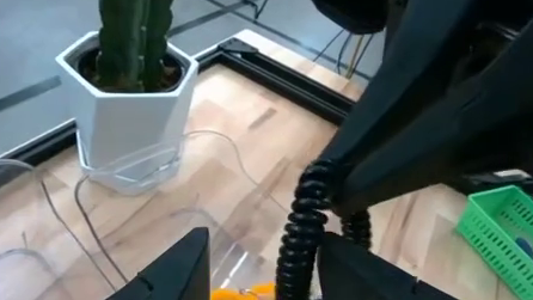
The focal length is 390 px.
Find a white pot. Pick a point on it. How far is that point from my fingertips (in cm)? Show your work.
Where the fingertips would meet: at (269, 247), depth ≈ 11.0 cm
White pot: at (130, 123), depth ≈ 38.6 cm
Forward = object depth - fingertip depth = 38.6 - 11.0 = 27.6 cm
Right of the fingertips ≈ -11.3 cm
Down from the fingertips ≈ -7.5 cm
Distance = √(forward² + right² + down²) = √(27.6² + (-11.3)² + (-7.5)²) = 30.8 cm
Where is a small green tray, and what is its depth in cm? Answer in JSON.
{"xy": [530, 281], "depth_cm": 46.6}
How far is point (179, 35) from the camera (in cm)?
263.2
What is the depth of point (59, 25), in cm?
237.6
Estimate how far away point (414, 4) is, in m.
0.118
